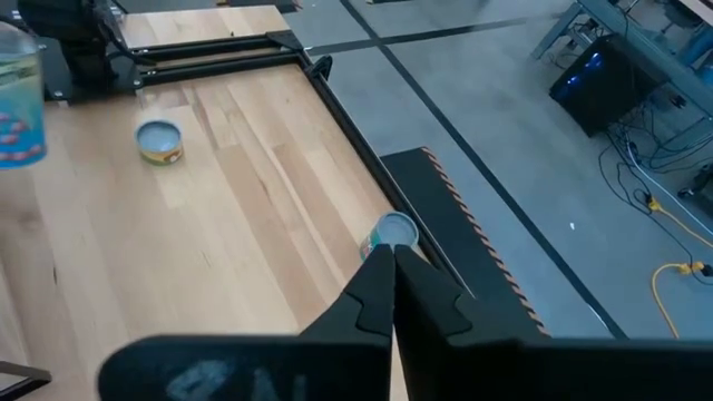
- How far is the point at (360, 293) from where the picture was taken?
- Roughly 2.8 inches from the viewpoint.
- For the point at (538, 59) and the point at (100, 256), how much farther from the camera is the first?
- It's 97.3 inches deeper.
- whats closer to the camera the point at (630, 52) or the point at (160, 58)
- The point at (160, 58) is in front.
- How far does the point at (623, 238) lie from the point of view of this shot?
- Close to 83.3 inches.
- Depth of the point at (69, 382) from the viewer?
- It's 15.5 inches away.
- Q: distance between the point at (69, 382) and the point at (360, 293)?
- Best guess: 19.2 inches.
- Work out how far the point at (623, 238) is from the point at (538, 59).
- They're about 63.2 inches apart.
